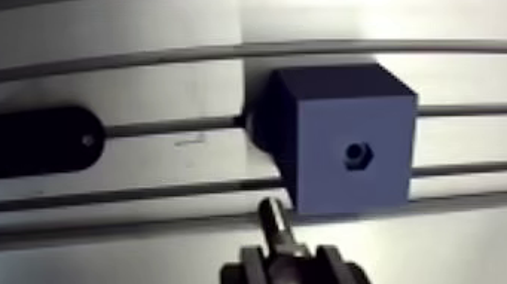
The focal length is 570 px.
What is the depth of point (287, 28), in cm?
35.8
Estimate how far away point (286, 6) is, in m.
0.351
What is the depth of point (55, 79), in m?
0.370
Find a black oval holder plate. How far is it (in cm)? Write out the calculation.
Pixel: (34, 142)
Edges: (29, 110), (35, 174)
Size in pixels = √((35 - 29)² + (174 - 110)²) = 64 px
Physical size ≈ 4.4 cm
Depth = focal length × physical size / size in pixels = 570 × 4.4 / 64 = 39.2 cm
